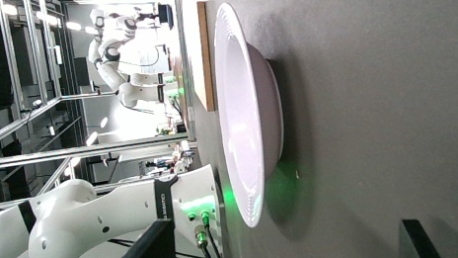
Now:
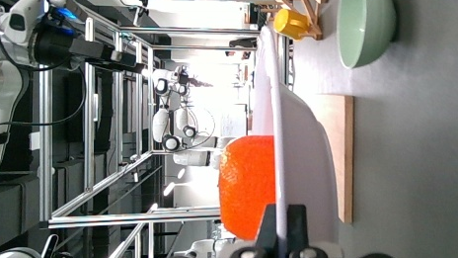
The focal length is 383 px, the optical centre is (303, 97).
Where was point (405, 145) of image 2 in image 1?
hidden
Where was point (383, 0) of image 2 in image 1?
out of view
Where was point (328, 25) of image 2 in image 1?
out of view
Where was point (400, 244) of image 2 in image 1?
hidden
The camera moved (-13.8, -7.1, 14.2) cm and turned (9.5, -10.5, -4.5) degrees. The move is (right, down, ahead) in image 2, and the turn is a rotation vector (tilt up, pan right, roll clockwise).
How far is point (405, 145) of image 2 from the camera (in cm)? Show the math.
In image 1: hidden, so can't triangulate
Estimated depth ~ 48.7 cm
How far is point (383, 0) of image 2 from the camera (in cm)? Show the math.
In image 1: out of view, so can't triangulate
Estimated depth ~ 48.4 cm
